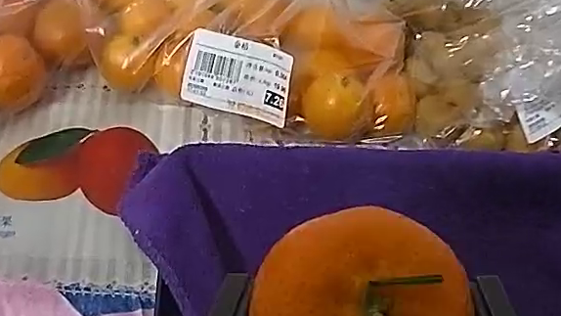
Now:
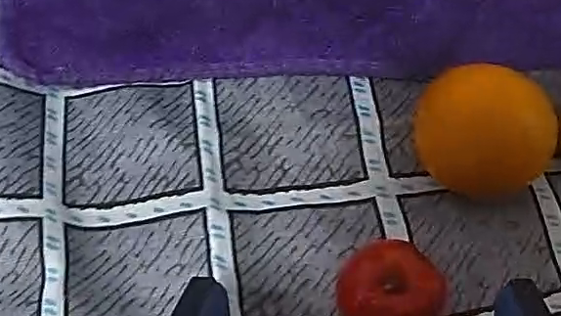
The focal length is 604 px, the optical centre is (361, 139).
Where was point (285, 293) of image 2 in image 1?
out of view
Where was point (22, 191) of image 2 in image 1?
out of view
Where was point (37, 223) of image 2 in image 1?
out of view
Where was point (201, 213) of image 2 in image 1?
out of view
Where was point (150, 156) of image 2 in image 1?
out of view
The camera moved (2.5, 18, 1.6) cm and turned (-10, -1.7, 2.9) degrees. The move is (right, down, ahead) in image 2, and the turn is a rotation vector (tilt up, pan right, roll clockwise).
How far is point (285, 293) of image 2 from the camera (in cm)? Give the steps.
In image 1: out of view, so can't triangulate
Depth by eye: about 13.0 cm
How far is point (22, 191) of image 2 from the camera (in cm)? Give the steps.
In image 1: out of view, so can't triangulate
Depth by eye: about 12.9 cm
